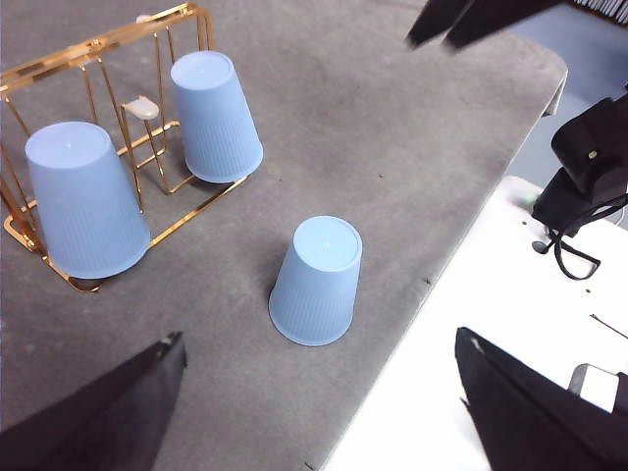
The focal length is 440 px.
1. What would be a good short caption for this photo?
Upturned blue cups and a gold wire rack
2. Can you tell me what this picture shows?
Three light blue cups sit upside down on a grey surface, two of them at a gold wire rack, with dark blurry gripper parts at the edges of the view.
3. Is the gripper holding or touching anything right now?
No, the gripper looks open and doesn't appear to be holding anything.
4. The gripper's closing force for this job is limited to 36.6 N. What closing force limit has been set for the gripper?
36.6 N
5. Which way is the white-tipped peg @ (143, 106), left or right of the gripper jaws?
Easy: left.
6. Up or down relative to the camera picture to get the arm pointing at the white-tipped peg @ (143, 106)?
Camera frame says up.
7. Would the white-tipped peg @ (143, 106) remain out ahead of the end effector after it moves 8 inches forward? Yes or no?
Yes
